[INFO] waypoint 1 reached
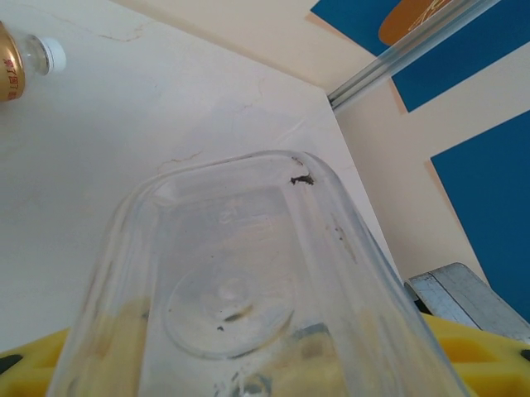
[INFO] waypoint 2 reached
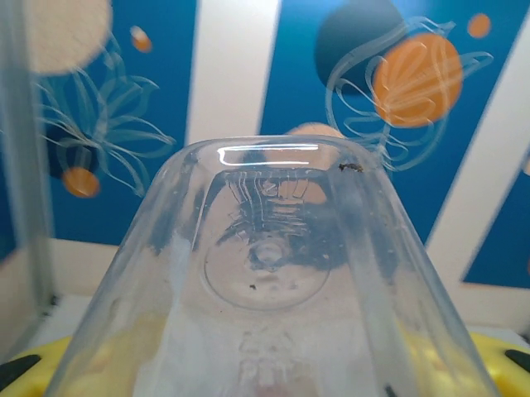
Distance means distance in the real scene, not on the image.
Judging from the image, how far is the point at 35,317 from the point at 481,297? 100.9 cm
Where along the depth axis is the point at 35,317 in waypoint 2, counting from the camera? 64.6 cm
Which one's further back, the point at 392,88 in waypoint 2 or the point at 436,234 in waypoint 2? the point at 436,234 in waypoint 2
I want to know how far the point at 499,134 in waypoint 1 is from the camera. 59.3 cm
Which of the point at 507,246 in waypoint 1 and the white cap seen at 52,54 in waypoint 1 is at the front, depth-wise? the white cap seen at 52,54 in waypoint 1
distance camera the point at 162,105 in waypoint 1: 40.1 cm
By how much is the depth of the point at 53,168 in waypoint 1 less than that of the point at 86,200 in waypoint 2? 33.8 cm
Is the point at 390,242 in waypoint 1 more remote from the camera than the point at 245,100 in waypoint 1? yes
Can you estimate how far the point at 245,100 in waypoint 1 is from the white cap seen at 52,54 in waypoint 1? 29.6 cm
